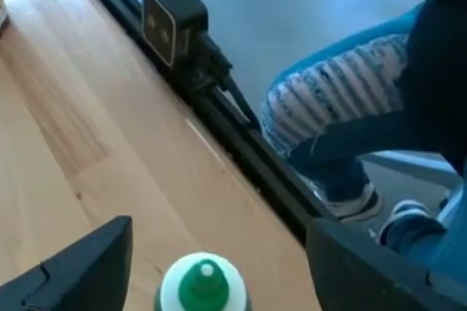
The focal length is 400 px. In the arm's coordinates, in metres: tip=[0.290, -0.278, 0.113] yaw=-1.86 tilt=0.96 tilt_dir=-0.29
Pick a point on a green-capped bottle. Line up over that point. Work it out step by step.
Green-capped bottle: at (200, 301)
Spot straight below the gripper: (215, 255)
Gap right in the picture ≈ -0.005 m
Gap up in the picture ≈ -0.013 m
Picture right, in the arm's axes = (cos(yaw), sin(yaw)) = (cos(-1.86), sin(-1.86)) = (-0.285, -0.958)
Picture up, in the arm's axes = (-sin(yaw), cos(yaw)) = (0.958, -0.285)
Move = gap right × picture right + gap up × picture up = -0.005 × (-0.285, -0.958) + (-0.013) × (0.958, -0.285) = (-0.011, 0.008) m
New position = tip + move = (0.290, -0.278) + (-0.011, 0.008) = (0.279, -0.270) m
Distance to move = √((-0.011)² + 0.008²) = 0.014 m
Lined up before the move (within 0.02 m)? 0.014 < 0.02, so yes
